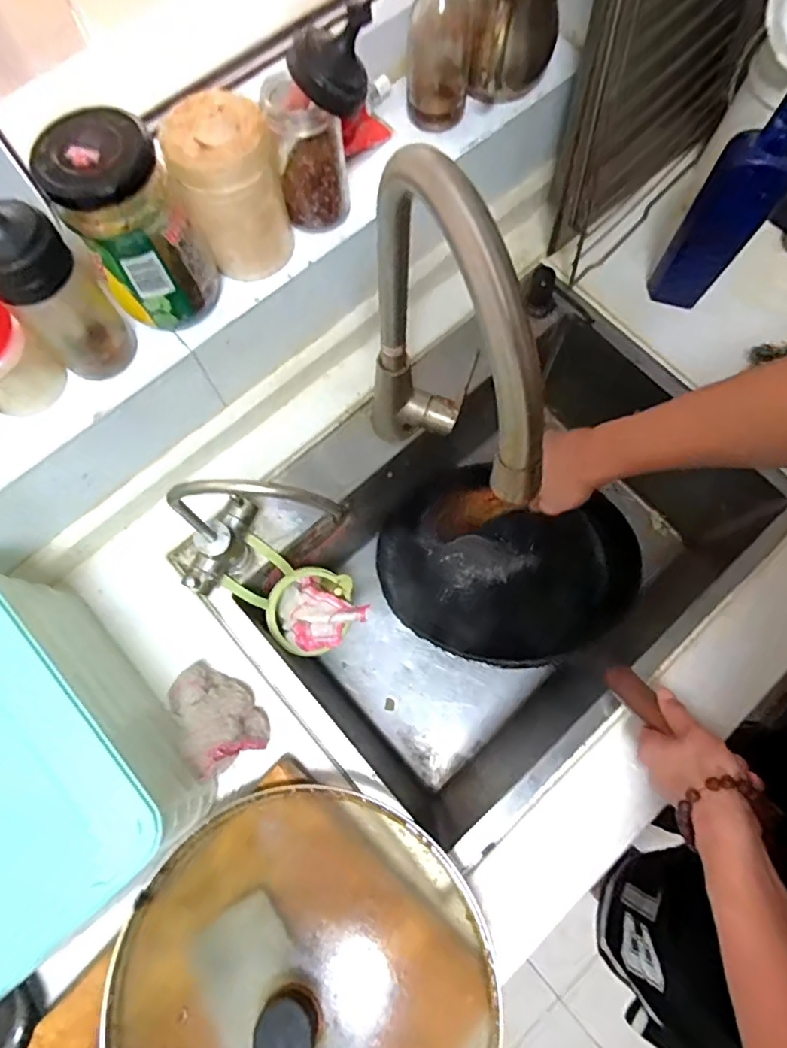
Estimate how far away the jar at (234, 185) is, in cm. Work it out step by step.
Endpoints: (197, 93), (266, 278)
Actual size ~ 17.1 cm
Apparent size = sqrt((266 - 197)**2 + (278 - 93)**2) = 197 px
Focal length ~ 570 px
Depth = focal length * actual size / apparent size = 570 * 17.1 / 197 = 49.5 cm
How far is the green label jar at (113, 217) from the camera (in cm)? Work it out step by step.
Endpoints: (61, 116), (201, 320)
Actual size ~ 20.1 cm
Apparent size = sqrt((201 - 61)**2 + (320 - 116)**2) = 247 px
Depth = focal length * actual size / apparent size = 570 * 20.1 / 247 = 46.4 cm
